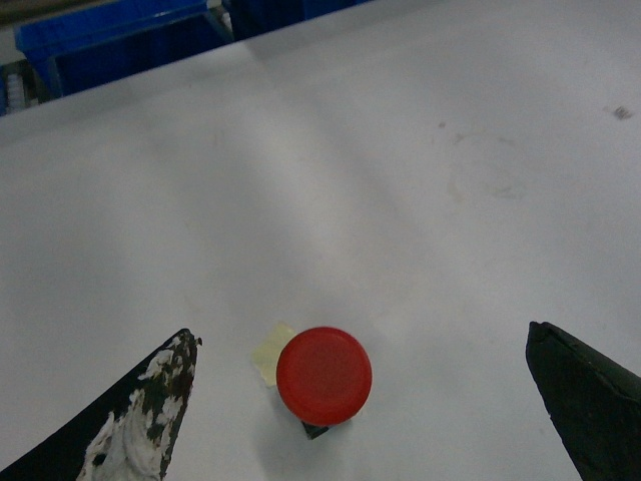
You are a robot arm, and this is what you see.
Input: With respect to the small pale yellow scrap @ column 267, row 352, where is the red button @ column 323, row 375 in depth from the camera: closer or farther?
Output: closer
Input: Quick check: is the hand left or right of the small pale yellow scrap @ column 267, row 352 in the frame?
Output: right
Input: Tell me if the red button @ column 323, row 375 is on the right or left side of the gripper as shown in the photo.
Output: left
Input: up or down in the image to move the gripper toward the red button @ column 323, row 375?
Output: down
